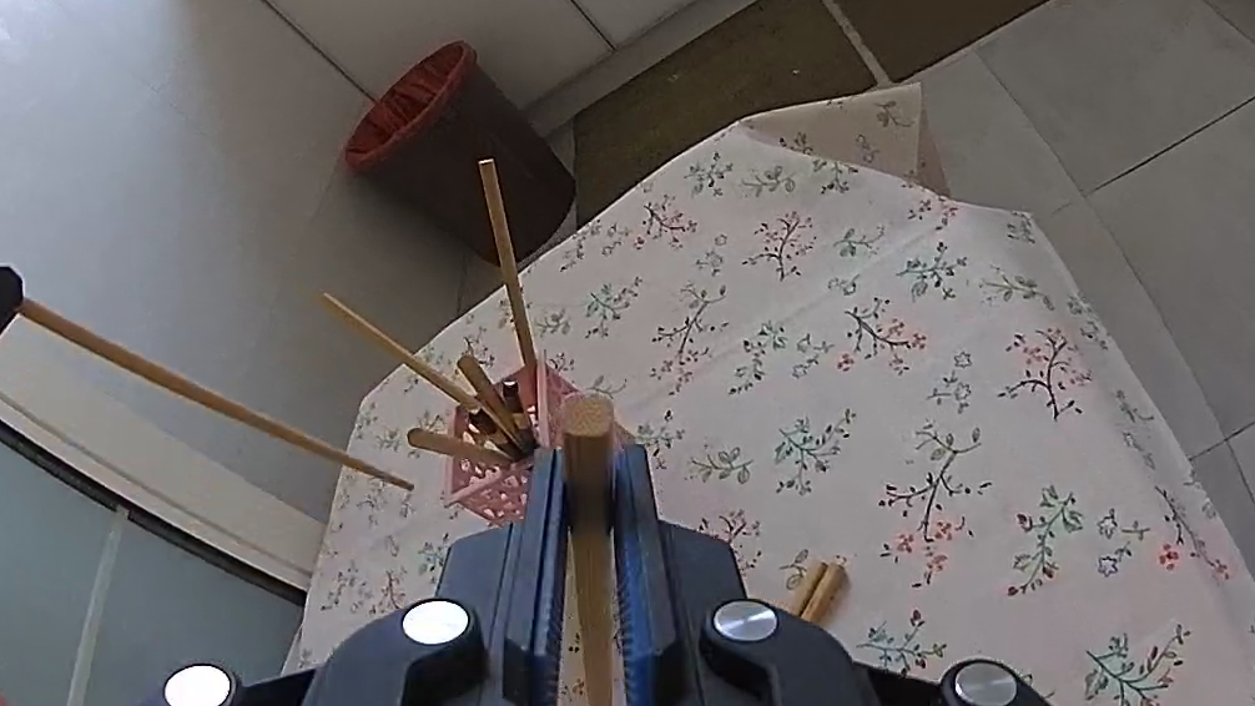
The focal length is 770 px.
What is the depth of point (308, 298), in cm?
99.6
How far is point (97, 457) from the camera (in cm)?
52.7
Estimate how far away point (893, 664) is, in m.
0.31
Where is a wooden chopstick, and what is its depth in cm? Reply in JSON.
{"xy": [489, 174], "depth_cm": 40.9}
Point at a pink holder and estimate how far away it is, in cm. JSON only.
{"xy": [489, 488], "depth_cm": 41.2}
